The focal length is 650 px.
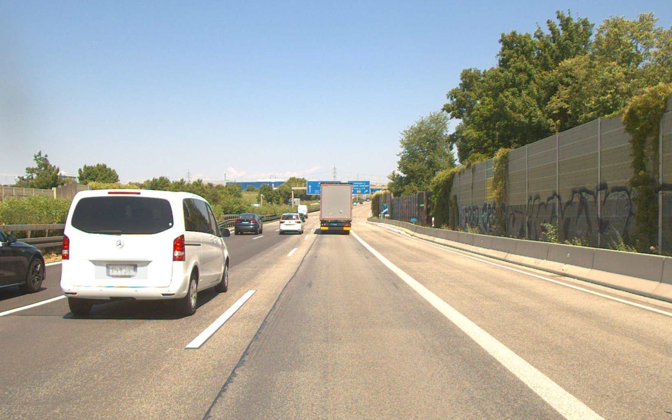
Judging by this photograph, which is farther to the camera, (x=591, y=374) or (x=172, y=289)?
(x=172, y=289)

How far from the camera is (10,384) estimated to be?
587 centimetres

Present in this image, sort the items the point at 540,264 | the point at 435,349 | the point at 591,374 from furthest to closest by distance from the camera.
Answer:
the point at 540,264 > the point at 435,349 > the point at 591,374

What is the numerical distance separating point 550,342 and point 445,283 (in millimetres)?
7158

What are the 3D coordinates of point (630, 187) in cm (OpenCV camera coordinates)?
(864, -64, 1912)

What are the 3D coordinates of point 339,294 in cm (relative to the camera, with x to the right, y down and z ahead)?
(6, 158, 1270)

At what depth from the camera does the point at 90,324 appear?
9.17 m

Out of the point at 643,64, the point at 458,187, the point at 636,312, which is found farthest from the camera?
the point at 458,187

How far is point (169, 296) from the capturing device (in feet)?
27.9

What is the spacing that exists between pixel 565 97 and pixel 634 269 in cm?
1755

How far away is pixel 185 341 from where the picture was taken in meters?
7.97

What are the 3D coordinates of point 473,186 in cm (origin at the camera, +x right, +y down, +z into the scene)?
(858, -139, 4068)

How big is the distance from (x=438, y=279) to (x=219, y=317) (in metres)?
7.76

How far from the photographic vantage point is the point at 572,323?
955 cm

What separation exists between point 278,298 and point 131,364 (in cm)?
554

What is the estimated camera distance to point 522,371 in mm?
6516

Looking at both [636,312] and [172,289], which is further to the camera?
[636,312]

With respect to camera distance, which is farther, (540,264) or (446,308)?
(540,264)

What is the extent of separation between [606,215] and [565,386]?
16223 millimetres

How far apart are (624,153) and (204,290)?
45.7 ft

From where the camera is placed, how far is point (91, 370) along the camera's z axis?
6.42 metres

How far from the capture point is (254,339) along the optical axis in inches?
318

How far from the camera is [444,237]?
3857 centimetres
